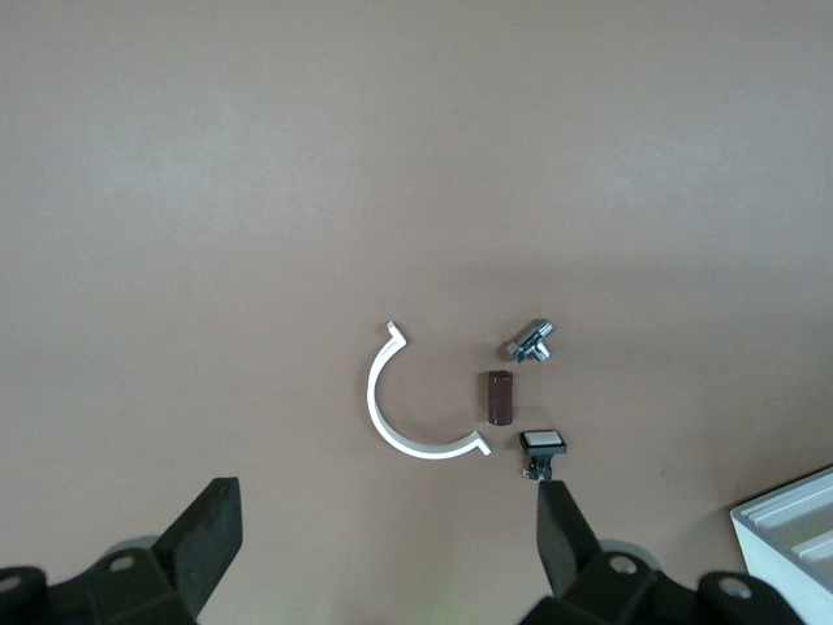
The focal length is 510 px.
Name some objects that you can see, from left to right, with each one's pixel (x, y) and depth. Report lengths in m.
- white curved plastic part: [473, 440], 0.615 m
- dark brown cylinder: [500, 383], 0.599 m
- white plastic tray: [785, 534], 0.643 m

